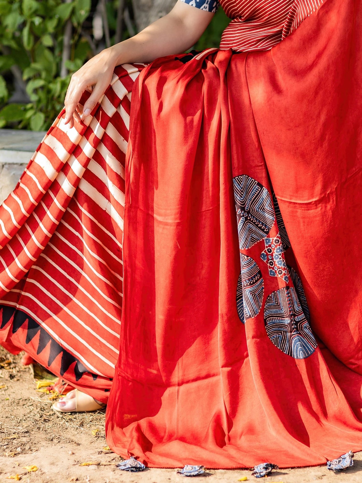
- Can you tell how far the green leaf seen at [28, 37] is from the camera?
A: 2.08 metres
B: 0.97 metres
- A: 2.08 metres
